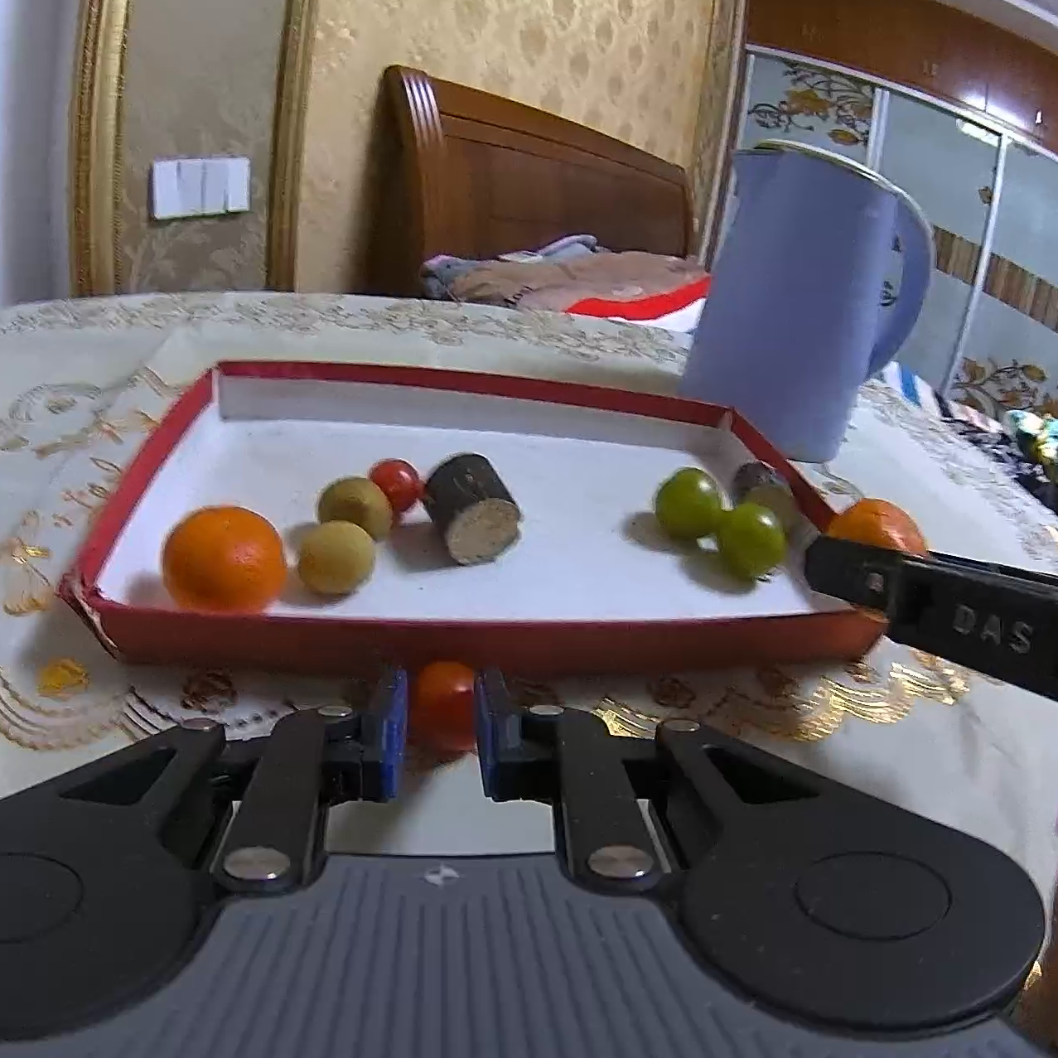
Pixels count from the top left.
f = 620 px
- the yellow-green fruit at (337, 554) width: 2.8 cm
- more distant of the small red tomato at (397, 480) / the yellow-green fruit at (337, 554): The small red tomato
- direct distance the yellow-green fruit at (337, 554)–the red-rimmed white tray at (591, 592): 10.4 cm
